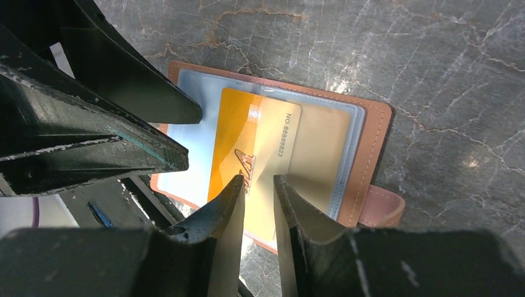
Is the orange-yellow credit card @ (x=257, y=124) within 0.03 m of the gripper's line of approach?
a: No b: Yes
b
How far must I push the gripper forward so the fingertips line up with the orange-yellow credit card @ (x=257, y=124)?
a: 0.029 m b: 0.045 m
a
